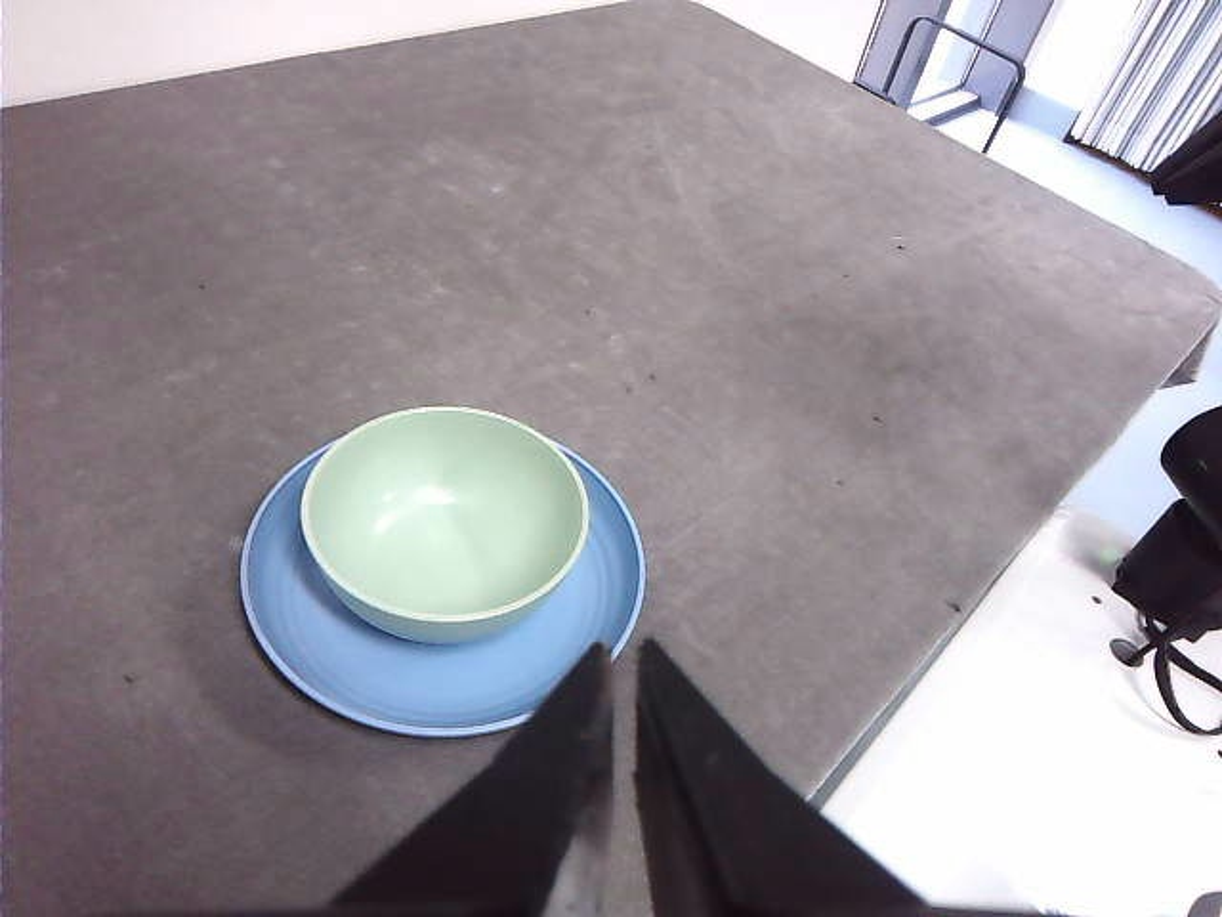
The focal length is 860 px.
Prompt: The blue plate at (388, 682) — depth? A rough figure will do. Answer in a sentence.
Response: That's 414 mm.

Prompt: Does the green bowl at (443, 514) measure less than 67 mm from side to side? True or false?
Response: false

